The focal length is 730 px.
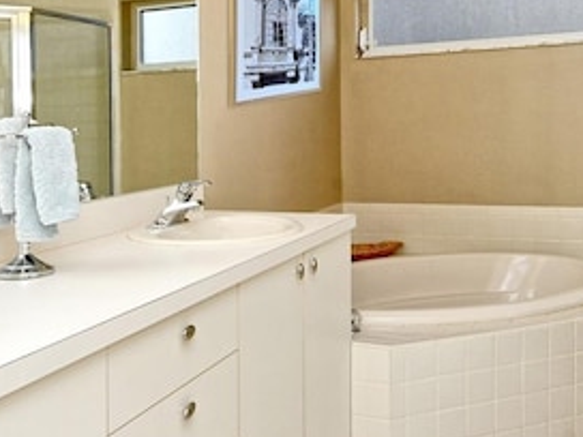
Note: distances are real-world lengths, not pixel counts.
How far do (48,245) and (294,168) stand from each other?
5.23 ft

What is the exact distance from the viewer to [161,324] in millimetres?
1322

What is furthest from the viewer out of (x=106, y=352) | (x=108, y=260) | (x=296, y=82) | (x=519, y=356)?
(x=296, y=82)

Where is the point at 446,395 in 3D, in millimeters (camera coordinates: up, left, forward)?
(-545, -485, 2397)

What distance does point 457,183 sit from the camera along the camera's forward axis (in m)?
3.61

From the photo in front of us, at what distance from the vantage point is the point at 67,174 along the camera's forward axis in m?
1.51

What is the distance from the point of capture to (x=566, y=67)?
334 cm

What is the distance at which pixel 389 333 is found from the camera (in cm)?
247

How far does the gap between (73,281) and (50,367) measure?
43cm

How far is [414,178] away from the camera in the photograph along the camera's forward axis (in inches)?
145

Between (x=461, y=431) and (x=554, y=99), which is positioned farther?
(x=554, y=99)

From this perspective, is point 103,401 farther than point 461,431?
No

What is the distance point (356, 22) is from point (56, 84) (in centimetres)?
221

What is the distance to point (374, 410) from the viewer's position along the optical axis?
2.35 m

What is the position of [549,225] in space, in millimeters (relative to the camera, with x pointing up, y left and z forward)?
(-24, -1192, 3448)

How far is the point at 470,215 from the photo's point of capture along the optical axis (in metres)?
3.58

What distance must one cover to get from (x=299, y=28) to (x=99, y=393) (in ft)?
7.56

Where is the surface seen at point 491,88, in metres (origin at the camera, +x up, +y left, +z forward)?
(0.63, -0.96, 3.48)

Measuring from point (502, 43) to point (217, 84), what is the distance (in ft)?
5.25

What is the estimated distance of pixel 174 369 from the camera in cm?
137

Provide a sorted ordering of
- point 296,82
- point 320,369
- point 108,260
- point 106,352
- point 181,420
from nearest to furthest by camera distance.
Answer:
point 106,352
point 181,420
point 108,260
point 320,369
point 296,82

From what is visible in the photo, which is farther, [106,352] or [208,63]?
[208,63]

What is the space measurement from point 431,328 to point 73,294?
56.9 inches
